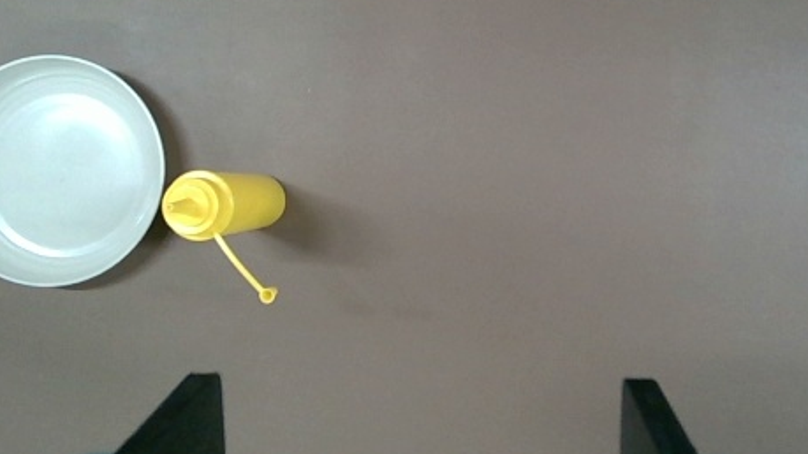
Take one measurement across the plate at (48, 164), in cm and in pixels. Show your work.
True span ≈ 19.8 cm
Opposite edges: (25, 284), (71, 58)
Span in pixels = √((71 − 25)² + (284 − 58)²) = 231 px
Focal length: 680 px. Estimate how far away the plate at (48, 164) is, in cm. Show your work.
Depth = focal length × true span / span in pixels = 680 × 19.8 / 231 = 58.3 cm
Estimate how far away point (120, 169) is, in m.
0.596
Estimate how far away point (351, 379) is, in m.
0.593
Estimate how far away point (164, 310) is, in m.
0.597
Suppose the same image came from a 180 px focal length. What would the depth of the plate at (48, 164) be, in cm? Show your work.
Depth = focal length × true span / span in pixels = 180 × 19.8 / 231 = 15.4 cm
